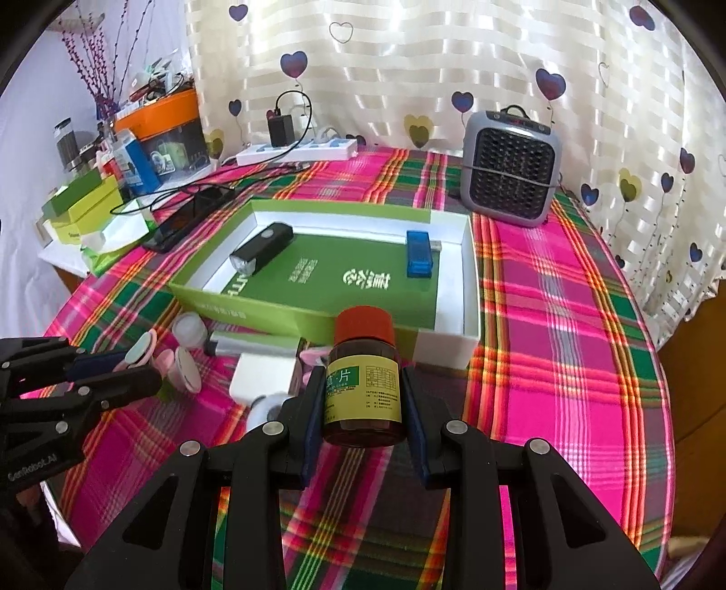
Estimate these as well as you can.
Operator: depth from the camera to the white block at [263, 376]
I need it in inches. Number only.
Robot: 6.2
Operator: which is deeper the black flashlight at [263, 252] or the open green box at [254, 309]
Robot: black flashlight
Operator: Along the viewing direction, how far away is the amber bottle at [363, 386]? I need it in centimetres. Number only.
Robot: 9.3
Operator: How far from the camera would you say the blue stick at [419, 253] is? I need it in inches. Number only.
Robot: 9.2
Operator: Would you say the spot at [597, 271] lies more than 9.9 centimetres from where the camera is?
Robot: yes
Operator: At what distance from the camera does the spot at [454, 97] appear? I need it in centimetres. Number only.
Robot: 39.3
